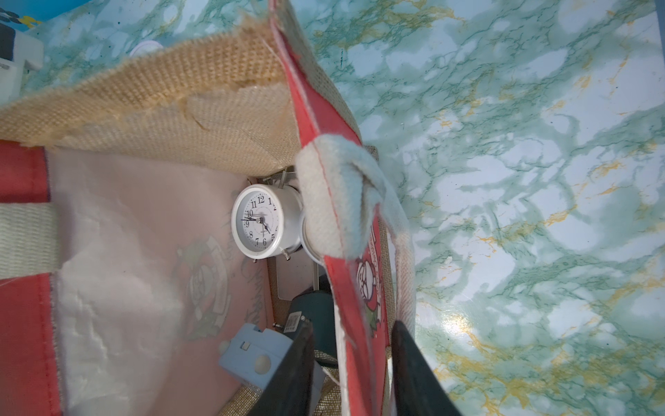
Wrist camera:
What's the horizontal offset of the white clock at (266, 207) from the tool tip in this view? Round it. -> Left by 9 cm.
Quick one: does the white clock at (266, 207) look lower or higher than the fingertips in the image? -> Higher.
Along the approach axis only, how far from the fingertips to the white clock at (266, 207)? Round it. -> Roughly 18 cm.
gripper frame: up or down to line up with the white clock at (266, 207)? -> Down.
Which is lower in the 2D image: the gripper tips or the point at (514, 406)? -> The point at (514, 406).
